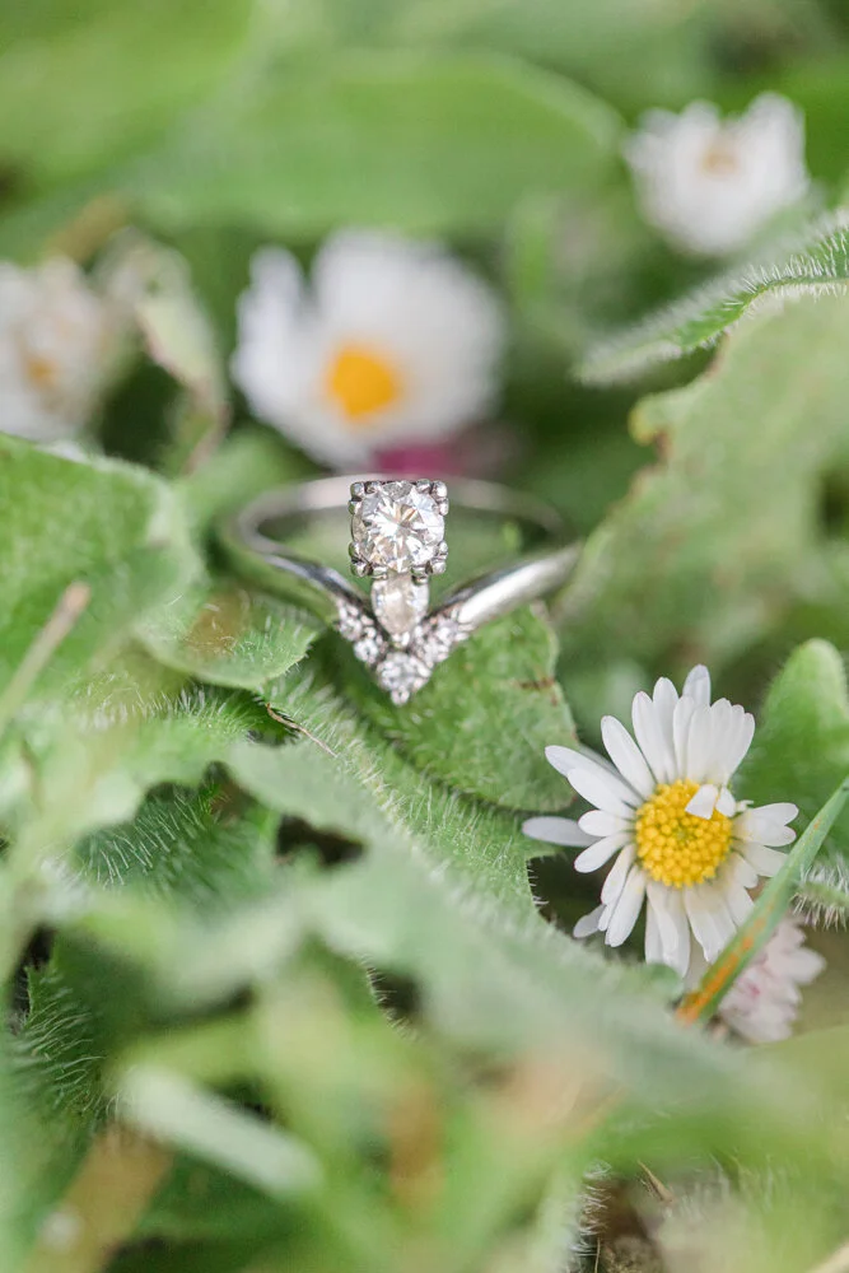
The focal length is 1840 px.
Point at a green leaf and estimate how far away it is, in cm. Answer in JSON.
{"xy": [458, 914], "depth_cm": 8.3}
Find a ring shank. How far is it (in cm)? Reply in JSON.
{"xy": [336, 592], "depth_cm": 11.3}
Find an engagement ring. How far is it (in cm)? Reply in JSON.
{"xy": [396, 567], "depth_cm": 11.3}
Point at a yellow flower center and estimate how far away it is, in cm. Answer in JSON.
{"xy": [680, 838], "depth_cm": 9.7}
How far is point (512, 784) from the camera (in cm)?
10.0
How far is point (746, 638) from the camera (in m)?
0.118
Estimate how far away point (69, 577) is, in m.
0.102
